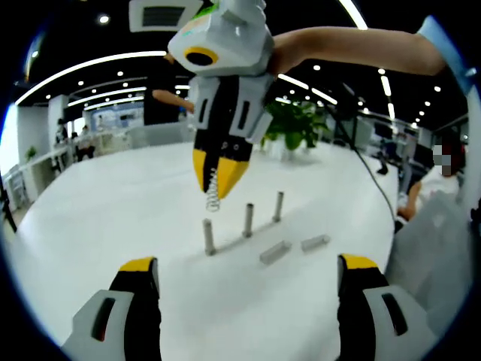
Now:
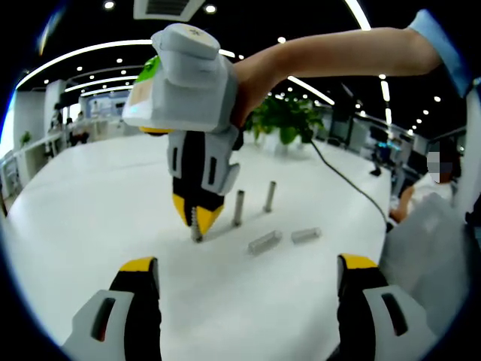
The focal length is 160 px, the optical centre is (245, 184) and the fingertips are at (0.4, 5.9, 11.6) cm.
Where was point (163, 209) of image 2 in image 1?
[174, 224]
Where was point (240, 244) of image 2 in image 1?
[251, 254]
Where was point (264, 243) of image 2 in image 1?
[274, 253]
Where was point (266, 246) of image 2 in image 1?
[276, 255]
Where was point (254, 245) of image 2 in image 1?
[264, 255]
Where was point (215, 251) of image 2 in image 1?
[226, 263]
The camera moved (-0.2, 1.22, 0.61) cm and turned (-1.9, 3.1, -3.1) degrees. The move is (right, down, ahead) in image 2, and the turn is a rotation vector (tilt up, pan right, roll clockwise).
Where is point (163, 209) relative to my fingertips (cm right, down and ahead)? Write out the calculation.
Same point in image 1: (174, 224)
Lens distortion: small
With the camera's turn undone = (174, 224) rotated by (1.9, -3.1, 3.1) degrees = (162, 215)
Shift in y = 215 - 209 = 6 px, too small to triangulate
Estimated depth ~ 25.0 cm
Right of the camera ~ -14.2 cm
Down from the camera ~ 4.4 cm
From the fingertips = (right, down, depth) - fingertips = (-14.2, 4.4, 25.0) - (0.4, 5.9, 11.6) = (-14.6, -1.5, 13.4) cm
Would the fingertips close on that exact spot? no
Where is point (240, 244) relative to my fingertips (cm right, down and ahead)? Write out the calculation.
Same point in image 1: (251, 254)
Lens distortion: small
With the camera's turn undone = (251, 254) rotated by (1.9, -3.1, 3.1) degrees = (239, 248)
Shift in y = 248 - 244 = 4 px, too small to triangulate
Estimated depth ~ 21.1 cm
Right of the camera ~ -0.6 cm
Down from the camera ~ 8.3 cm
From the fingertips = (right, down, depth) - fingertips = (-0.6, 8.3, 21.1) - (0.4, 5.9, 11.6) = (-1.0, 2.4, 9.5) cm
Would the fingertips close on that exact spot? no
